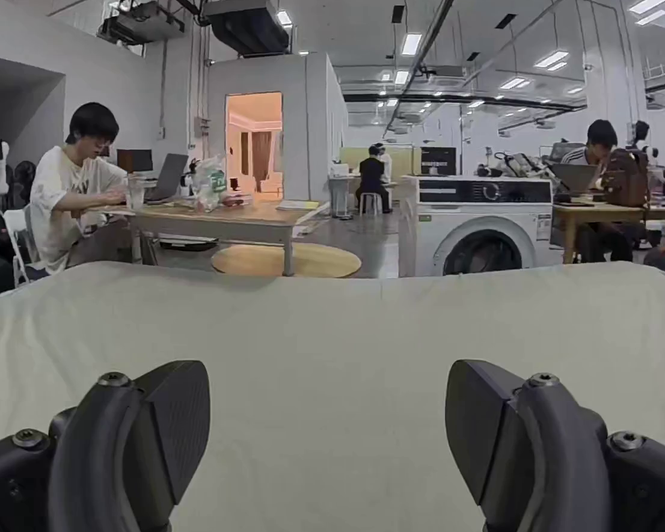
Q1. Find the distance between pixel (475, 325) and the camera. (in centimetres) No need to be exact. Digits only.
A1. 65

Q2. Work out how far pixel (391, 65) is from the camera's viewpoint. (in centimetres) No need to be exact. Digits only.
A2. 700

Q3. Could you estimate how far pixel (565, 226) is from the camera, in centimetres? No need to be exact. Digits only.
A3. 125

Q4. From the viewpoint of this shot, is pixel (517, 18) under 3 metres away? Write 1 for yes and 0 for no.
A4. 0

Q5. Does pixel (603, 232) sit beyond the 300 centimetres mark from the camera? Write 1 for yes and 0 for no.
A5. 0

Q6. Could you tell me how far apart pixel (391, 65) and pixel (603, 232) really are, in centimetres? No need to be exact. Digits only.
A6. 690

